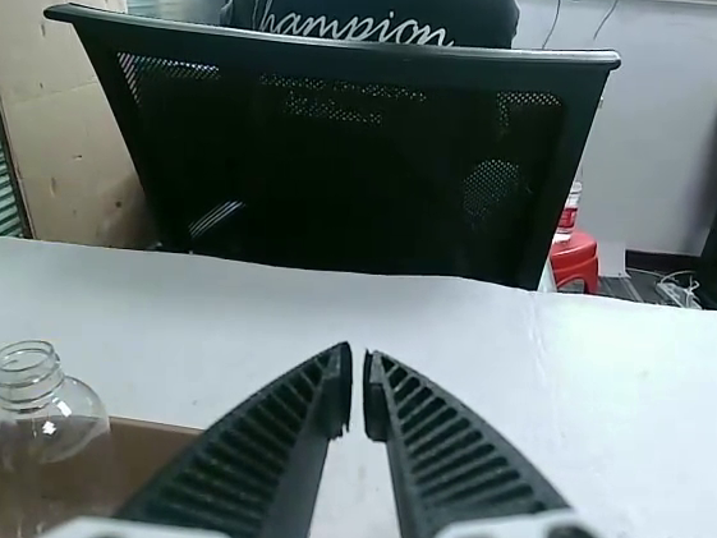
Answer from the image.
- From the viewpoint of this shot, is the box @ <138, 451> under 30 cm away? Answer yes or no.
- Yes
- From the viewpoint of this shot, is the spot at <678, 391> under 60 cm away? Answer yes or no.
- Yes
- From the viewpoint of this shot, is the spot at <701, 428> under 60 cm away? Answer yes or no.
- Yes
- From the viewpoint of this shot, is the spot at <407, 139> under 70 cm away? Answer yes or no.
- Yes
